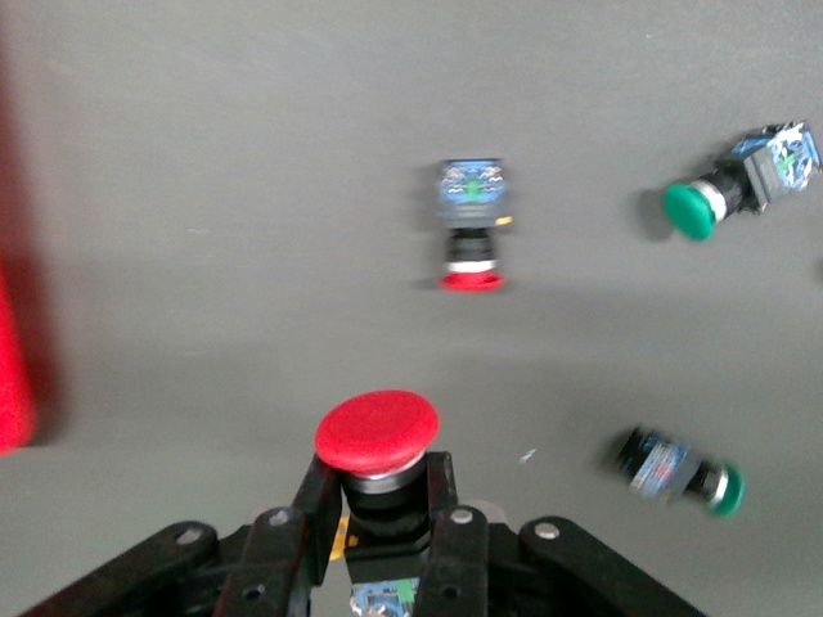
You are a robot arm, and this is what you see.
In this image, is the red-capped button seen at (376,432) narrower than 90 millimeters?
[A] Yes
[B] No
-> [A]
